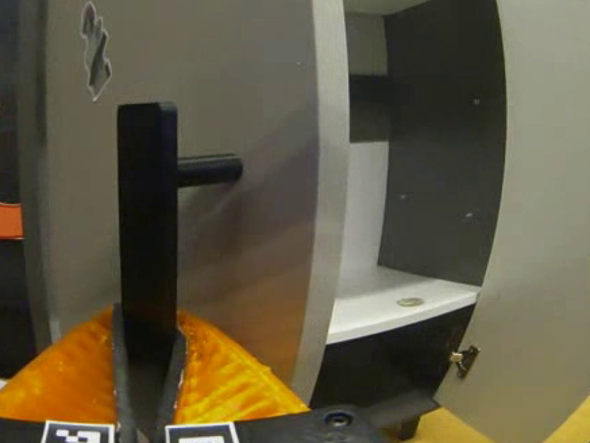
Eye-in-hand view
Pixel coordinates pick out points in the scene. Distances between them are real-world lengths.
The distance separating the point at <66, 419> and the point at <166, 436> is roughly 2.5cm.
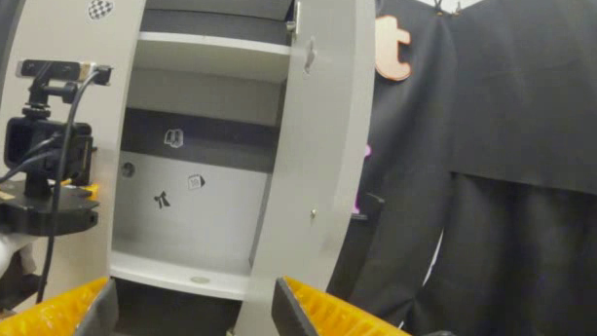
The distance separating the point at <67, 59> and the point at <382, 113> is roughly 96.4cm.
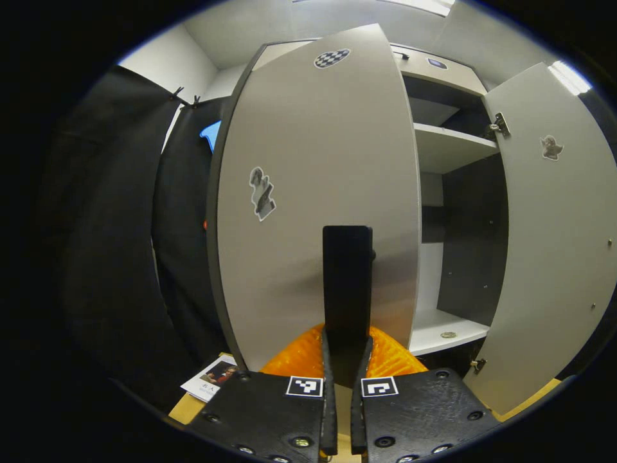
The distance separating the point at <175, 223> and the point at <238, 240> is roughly 66.4cm.
